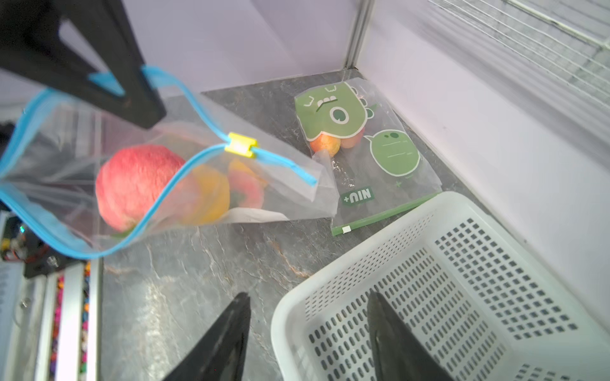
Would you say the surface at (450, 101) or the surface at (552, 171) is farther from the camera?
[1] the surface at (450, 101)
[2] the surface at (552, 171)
[1] the surface at (450, 101)
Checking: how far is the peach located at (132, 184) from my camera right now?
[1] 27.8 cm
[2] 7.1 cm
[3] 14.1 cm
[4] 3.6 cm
[3] 14.1 cm
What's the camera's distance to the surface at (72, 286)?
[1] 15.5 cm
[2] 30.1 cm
[2] 30.1 cm
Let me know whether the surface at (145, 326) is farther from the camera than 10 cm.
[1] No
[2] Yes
[2] Yes
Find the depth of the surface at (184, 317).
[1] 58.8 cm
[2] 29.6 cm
[2] 29.6 cm
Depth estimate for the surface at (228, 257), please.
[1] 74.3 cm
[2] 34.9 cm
[2] 34.9 cm
